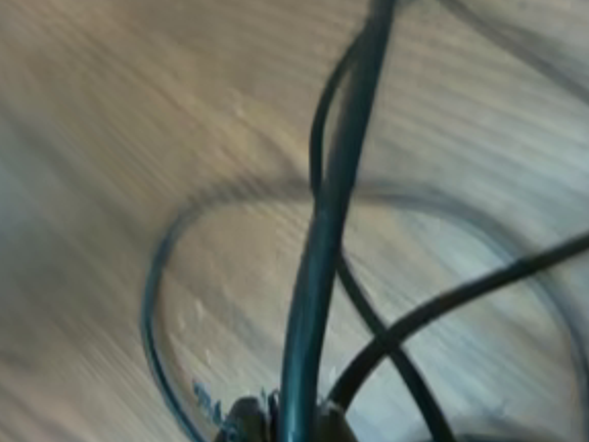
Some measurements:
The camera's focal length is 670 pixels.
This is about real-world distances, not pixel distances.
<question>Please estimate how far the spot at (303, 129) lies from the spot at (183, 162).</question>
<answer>6.1 cm.</answer>
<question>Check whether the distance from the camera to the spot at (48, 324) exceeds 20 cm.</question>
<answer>Yes.</answer>
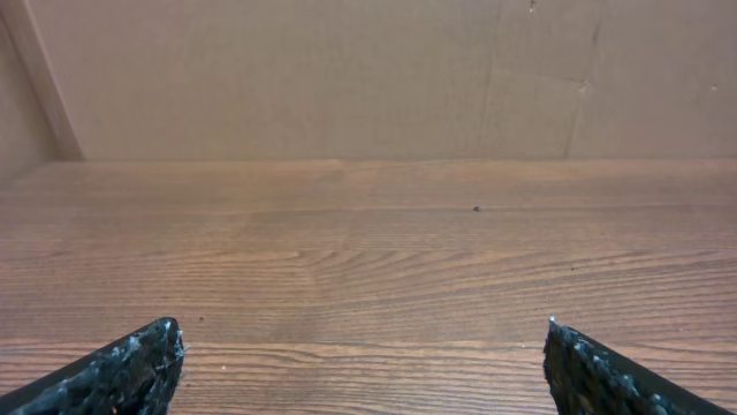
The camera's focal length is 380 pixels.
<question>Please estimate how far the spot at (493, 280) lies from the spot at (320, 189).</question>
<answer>27.2 cm.</answer>
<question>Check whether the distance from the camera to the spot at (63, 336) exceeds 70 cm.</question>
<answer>No.</answer>
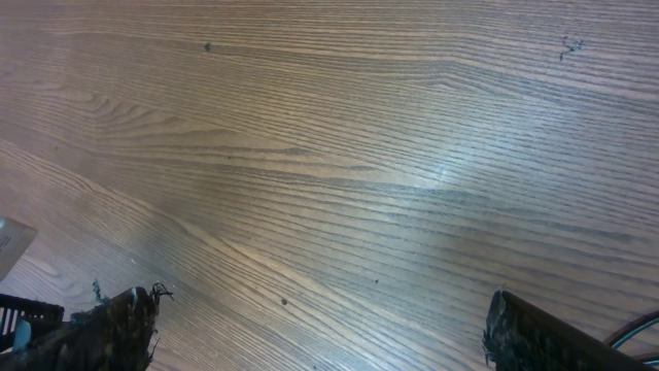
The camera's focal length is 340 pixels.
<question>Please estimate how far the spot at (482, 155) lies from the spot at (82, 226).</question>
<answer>54.9 cm.</answer>
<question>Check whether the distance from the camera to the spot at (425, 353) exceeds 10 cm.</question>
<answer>Yes.</answer>
